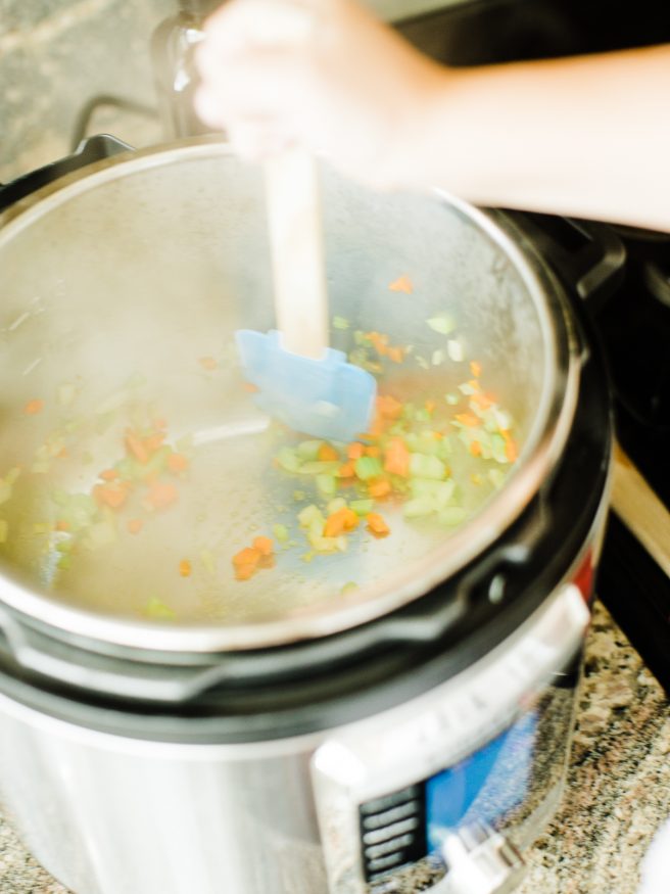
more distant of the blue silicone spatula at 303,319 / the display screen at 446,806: The blue silicone spatula.
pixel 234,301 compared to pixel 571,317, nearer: Pixel 571,317.
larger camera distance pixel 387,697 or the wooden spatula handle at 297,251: The wooden spatula handle at 297,251.
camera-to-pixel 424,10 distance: 67.9 cm.
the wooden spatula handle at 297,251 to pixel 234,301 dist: 11.9 cm.
